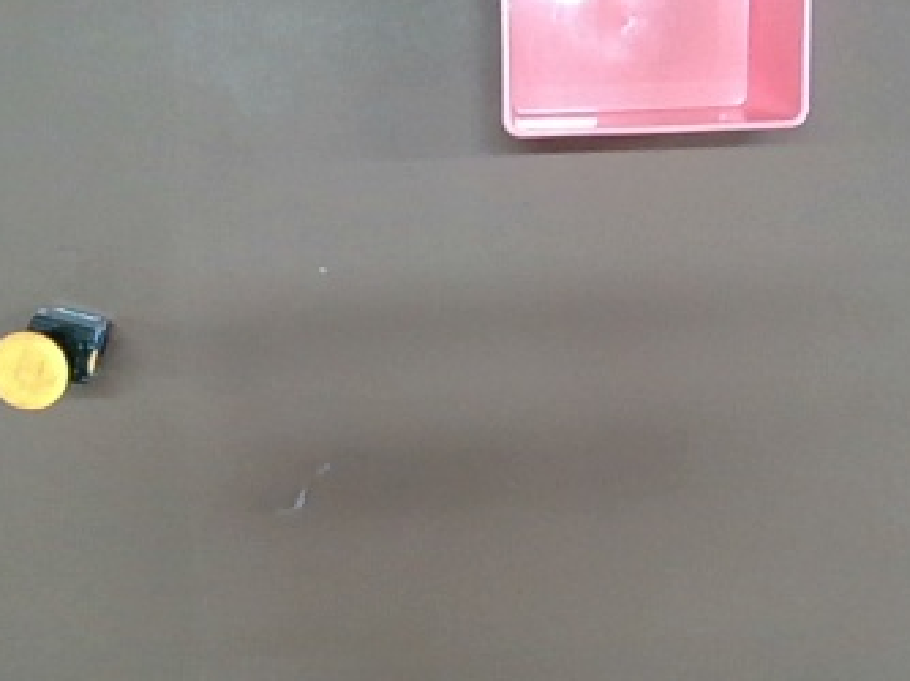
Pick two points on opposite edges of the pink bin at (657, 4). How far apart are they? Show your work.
Physical size ≈ 15.1 cm
Opposite edges: (501, 16), (806, 6)
Apparent size = √((806 - 501)² + (16 - 6)²) = 305 px
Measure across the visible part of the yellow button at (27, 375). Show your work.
Physical size ≈ 3.7 cm
Opposite edges: (27, 330), (27, 407)
Apparent size = 407 - 330 = 77 px
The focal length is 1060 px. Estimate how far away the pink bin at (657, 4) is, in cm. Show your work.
Distance from the camera = focal length · physical size / apparent size = 1060 · 15.1 / 305 = 52.5 cm
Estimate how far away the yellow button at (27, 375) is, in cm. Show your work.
Distance from the camera = focal length · physical size / apparent size = 1060 · 3.7 / 77 = 50.9 cm
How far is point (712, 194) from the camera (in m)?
0.57
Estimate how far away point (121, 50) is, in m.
0.56
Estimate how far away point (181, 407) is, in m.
0.60
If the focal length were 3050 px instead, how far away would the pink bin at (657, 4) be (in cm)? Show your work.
Distance from the camera = focal length · physical size / apparent size = 3050 · 15.1 / 305 = 151.0 cm
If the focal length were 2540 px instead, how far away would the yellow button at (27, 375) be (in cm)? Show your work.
Distance from the camera = focal length · physical size / apparent size = 2540 · 3.7 / 77 = 122.1 cm
